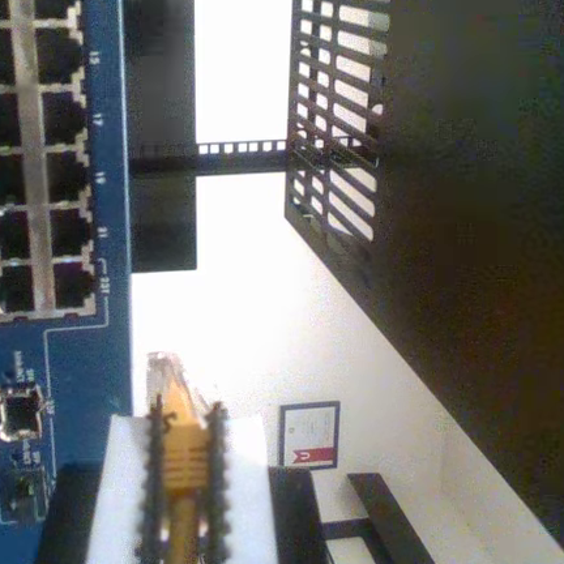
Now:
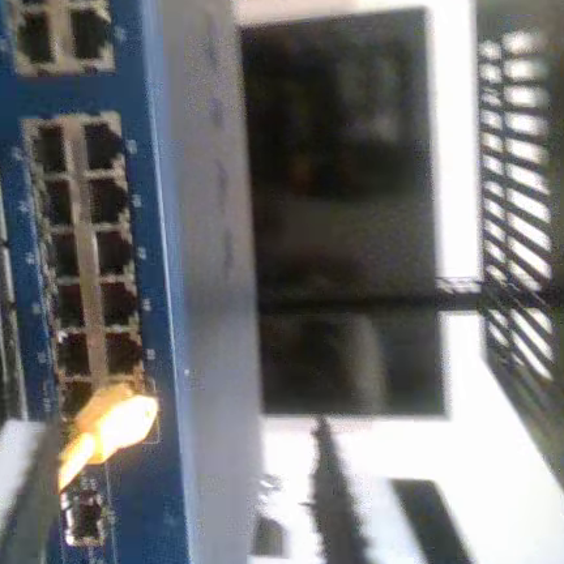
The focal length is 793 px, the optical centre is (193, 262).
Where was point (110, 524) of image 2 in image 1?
[49, 413]
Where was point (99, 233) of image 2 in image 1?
[47, 94]
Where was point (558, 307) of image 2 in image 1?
[384, 166]
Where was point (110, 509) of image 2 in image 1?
[49, 399]
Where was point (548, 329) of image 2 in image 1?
[372, 187]
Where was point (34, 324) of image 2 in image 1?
out of view
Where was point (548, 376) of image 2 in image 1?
[369, 231]
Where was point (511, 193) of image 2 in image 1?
[333, 55]
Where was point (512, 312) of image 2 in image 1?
[329, 173]
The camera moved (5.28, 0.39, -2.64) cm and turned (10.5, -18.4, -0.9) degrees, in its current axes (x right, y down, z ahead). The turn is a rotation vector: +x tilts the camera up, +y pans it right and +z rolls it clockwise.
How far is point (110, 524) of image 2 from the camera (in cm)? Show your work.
Match in image 1: (49, 413)
Lens distortion: small
With the camera's turn undone = (49, 413) rotated by (-10.5, 18.4, 0.9) degrees = (302, 570)
Shift in x = 302 − 110 = 192 px
Pixels from centre = 302 − 193 = 109 px
Depth = (focal length × move right − pixels from centre × move ahead) ÷ shift = (793 × 5.28 − 109 × (-2.64)) ÷ 192 = (4187.04 − (-287.76)) ÷ 192 = 4474.8 ÷ 192 = 23.3 cm
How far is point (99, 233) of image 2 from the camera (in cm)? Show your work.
Match in image 1: (47, 94)
Lens distortion: small
With the camera's turn undone = (47, 94) rotated by (-10.5, 18.4, 0.9) degrees = (307, 243)
Shift in x = 307 − 99 = 208 px
Pixels from centre = 307 − 193 = 114 px
Depth = (focal length × move right − pixels from centre × move ahead) ÷ shift = (793 × 5.28 − 114 × (-2.64)) ÷ 208 = (4187.04 − (-300.96)) ÷ 208 = 4488 ÷ 208 = 21.6 cm
